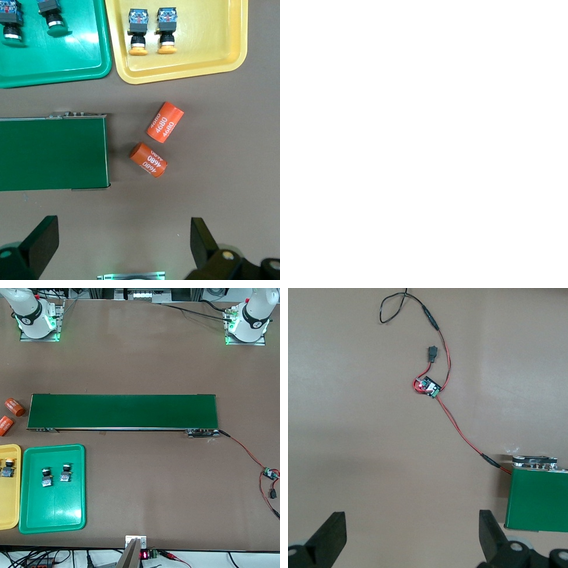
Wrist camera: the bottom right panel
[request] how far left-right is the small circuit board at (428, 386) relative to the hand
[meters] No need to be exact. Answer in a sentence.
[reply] The horizontal offset in the image from the tool tip to the small circuit board at (428, 386) is 0.01 meters right.
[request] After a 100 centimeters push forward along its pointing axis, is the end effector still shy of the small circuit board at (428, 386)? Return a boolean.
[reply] false
